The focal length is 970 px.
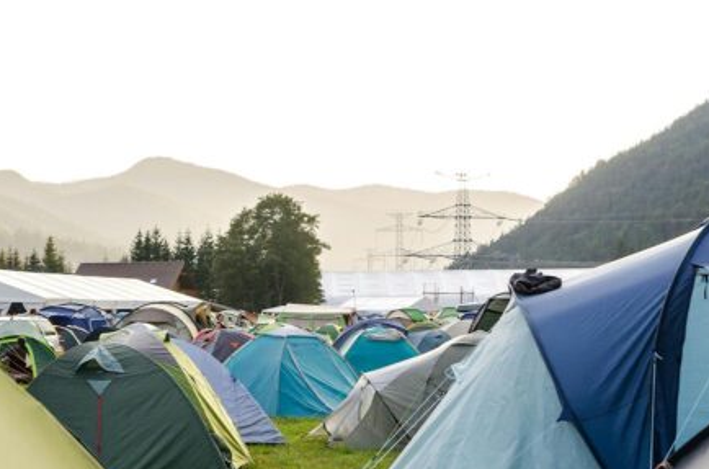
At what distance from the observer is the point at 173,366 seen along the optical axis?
9.40 metres

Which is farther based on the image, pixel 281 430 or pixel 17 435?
pixel 281 430

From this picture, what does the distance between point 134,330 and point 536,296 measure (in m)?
4.83

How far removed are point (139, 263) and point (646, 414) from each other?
236 ft

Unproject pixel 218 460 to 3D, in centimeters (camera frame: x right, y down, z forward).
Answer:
(-125, 207, 867)

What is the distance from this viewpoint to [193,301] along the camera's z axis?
47455 mm

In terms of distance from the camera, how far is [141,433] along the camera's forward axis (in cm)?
861

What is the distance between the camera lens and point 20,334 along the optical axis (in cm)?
1681

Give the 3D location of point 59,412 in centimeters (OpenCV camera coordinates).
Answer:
(-268, 162, 848)

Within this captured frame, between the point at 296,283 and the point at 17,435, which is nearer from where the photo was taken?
the point at 17,435

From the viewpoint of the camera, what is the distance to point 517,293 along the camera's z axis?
820cm

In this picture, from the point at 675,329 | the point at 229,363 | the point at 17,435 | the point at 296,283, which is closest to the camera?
the point at 17,435

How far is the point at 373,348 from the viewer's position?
810 inches

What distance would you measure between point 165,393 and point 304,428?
714 cm

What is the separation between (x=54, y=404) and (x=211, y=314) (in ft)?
113

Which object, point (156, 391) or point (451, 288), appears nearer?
point (156, 391)

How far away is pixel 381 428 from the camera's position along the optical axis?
43.5 ft

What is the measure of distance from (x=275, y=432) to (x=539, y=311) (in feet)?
23.1

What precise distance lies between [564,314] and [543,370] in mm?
463

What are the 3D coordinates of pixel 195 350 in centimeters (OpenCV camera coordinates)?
(-236, 172, 1409)

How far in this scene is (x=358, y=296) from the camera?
70.4 m

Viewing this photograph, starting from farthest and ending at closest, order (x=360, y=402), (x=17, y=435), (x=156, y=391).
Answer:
(x=360, y=402) → (x=156, y=391) → (x=17, y=435)

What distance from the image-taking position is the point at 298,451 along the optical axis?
12702 millimetres
